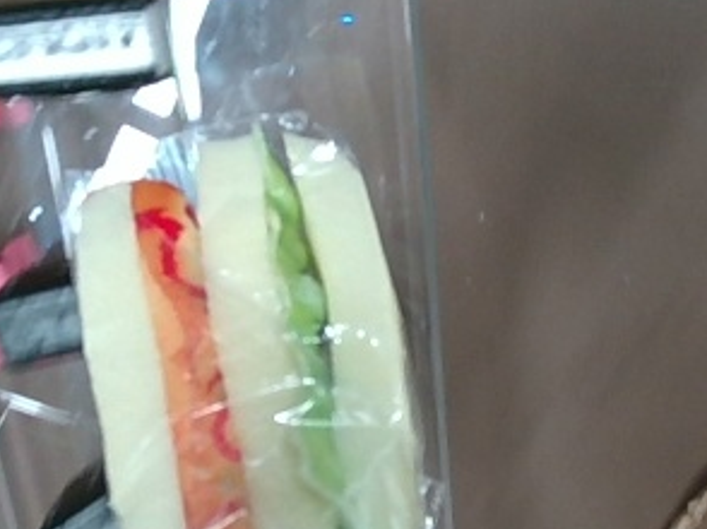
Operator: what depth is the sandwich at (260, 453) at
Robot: Roughly 0.131 meters from the viewpoint.
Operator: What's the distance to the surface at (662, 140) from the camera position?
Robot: Estimated at 0.450 meters.
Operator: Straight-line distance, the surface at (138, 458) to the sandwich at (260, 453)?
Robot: They're about 0.018 meters apart.
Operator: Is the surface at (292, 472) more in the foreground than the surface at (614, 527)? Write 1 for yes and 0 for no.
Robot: 1
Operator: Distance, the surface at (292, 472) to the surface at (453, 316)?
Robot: About 0.352 meters apart.
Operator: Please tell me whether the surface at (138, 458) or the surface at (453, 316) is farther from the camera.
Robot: It's the surface at (453, 316).
